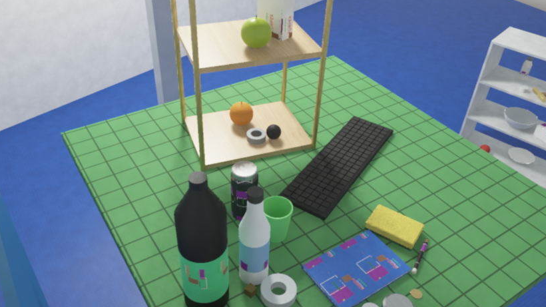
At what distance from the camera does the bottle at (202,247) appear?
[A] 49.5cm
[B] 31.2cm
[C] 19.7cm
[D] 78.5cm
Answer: D
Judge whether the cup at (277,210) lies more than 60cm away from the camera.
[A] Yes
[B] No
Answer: A
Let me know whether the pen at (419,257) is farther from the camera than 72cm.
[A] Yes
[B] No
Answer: A
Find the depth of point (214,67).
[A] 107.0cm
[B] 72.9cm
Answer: A
